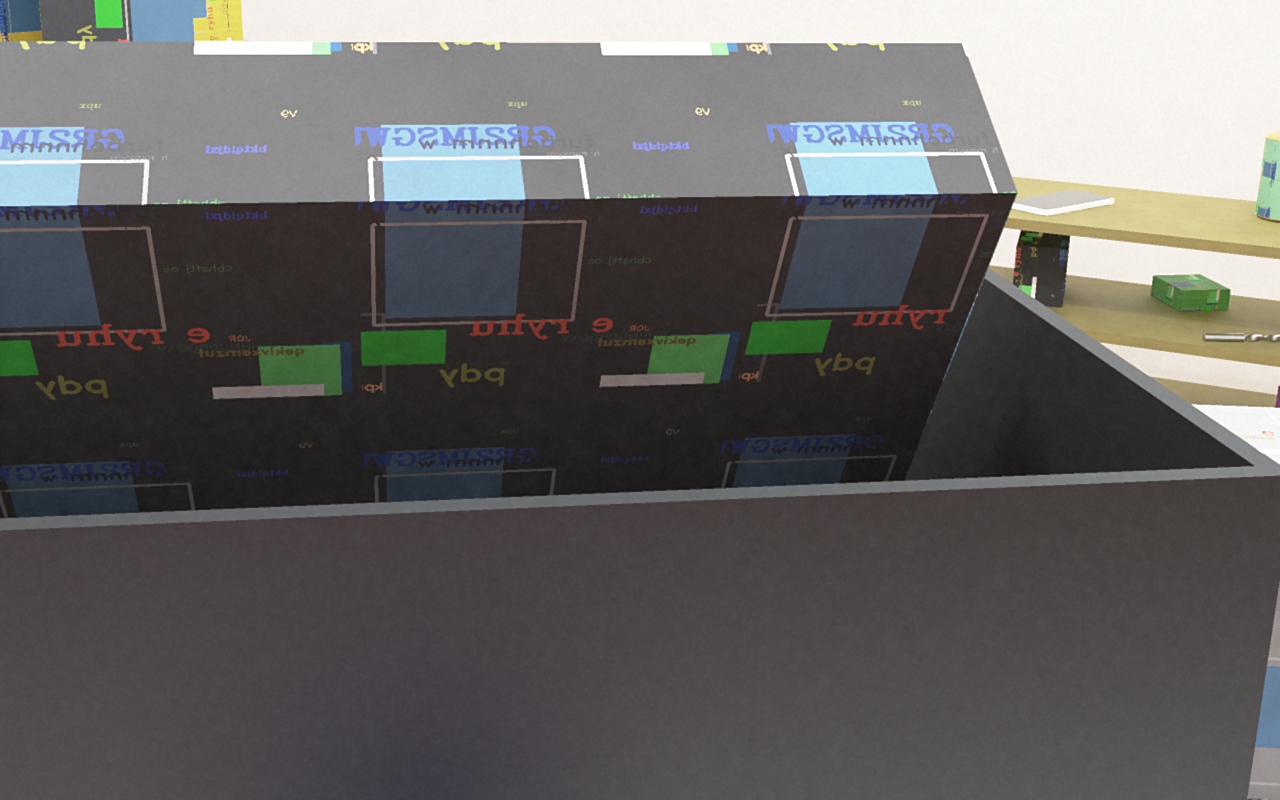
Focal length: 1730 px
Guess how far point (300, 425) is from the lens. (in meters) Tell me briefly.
Somewhere near 0.475 metres.

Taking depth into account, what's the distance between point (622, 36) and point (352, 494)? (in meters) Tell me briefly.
About 2.980 metres.

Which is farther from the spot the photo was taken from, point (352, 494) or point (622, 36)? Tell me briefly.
The farther one is point (622, 36).

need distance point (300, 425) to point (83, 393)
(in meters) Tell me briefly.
About 0.058 metres.

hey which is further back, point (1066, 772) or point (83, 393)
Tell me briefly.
Probably point (83, 393).

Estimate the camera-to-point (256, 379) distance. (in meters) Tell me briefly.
Maybe 0.457 metres.

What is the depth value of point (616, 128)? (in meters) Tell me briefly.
It's about 0.436 metres away.

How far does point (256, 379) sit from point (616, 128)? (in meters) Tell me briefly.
Best guess: 0.117 metres.

